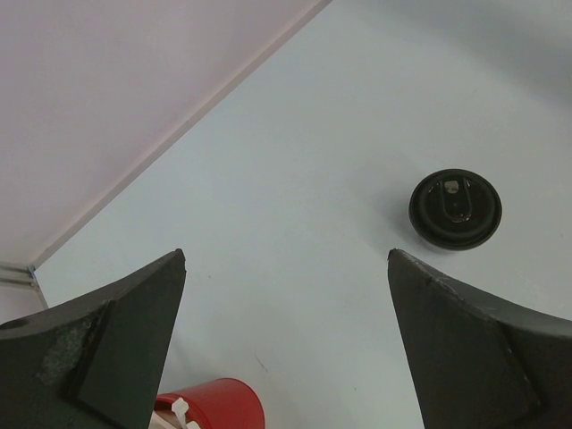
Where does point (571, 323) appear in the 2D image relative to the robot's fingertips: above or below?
below

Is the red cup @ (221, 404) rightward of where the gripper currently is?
nope

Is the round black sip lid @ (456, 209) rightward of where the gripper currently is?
yep

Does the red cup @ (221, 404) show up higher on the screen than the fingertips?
nope

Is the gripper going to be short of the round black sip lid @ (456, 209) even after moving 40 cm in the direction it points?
nope

